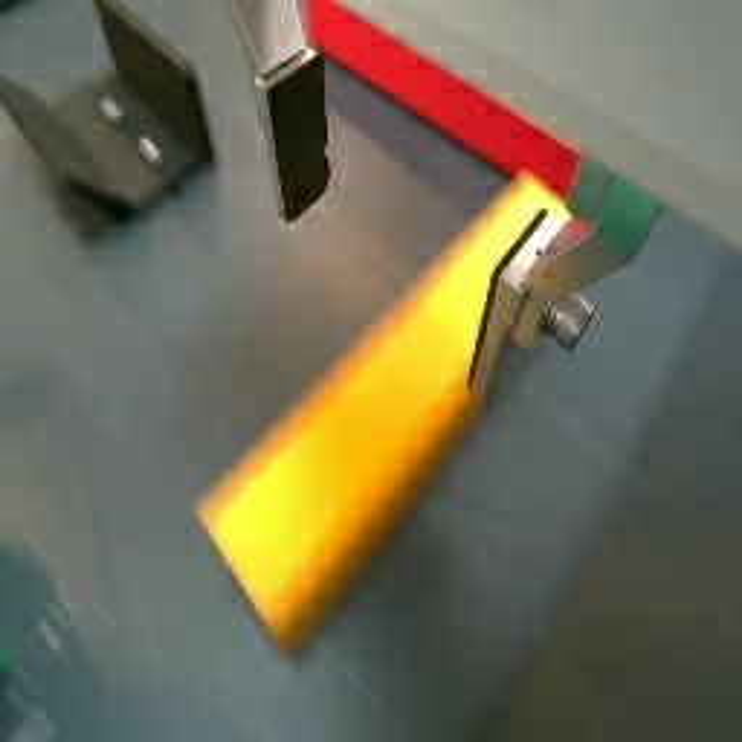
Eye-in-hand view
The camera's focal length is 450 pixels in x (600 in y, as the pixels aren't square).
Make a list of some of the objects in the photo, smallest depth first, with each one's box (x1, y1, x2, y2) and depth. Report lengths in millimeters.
1. yellow block: [197, 177, 565, 649], 162 mm
2. red bar: [307, 0, 577, 194], 281 mm
3. black metal bracket: [0, 0, 212, 212], 300 mm

